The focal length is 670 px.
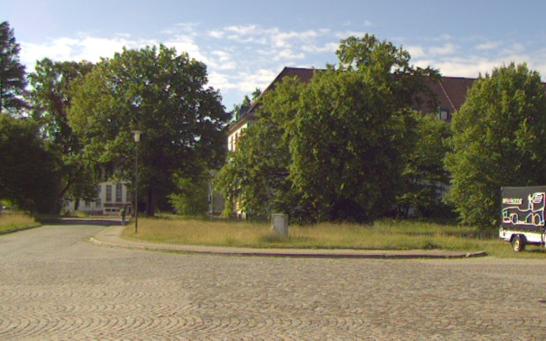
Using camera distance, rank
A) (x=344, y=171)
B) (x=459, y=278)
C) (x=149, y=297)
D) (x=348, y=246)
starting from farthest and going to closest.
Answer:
(x=344, y=171) → (x=348, y=246) → (x=459, y=278) → (x=149, y=297)

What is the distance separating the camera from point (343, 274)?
576 inches

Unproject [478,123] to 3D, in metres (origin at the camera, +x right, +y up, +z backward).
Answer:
(15.67, 3.44, -51.59)

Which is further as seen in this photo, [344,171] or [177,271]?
[344,171]

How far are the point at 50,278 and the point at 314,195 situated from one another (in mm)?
27908

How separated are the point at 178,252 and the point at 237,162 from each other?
22.2 meters

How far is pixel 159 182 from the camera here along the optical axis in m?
70.5

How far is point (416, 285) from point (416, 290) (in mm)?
769

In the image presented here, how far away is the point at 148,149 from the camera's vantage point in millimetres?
69006

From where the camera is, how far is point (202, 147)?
224 feet

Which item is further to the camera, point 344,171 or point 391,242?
point 344,171

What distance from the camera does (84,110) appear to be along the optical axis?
242ft

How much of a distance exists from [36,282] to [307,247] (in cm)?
1222

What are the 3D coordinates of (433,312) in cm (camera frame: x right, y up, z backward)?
(229, -196, -953)

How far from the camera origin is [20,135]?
7069cm

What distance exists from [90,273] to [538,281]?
9.29m

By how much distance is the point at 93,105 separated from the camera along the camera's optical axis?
7195 cm

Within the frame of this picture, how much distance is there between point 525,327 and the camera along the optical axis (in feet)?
27.6

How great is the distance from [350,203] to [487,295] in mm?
34224

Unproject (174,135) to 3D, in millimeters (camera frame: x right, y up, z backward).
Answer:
(-9890, 3337, -67370)

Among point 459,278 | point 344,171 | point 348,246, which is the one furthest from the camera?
point 344,171

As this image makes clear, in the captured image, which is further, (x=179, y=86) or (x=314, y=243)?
(x=179, y=86)

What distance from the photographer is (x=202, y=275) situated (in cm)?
1394
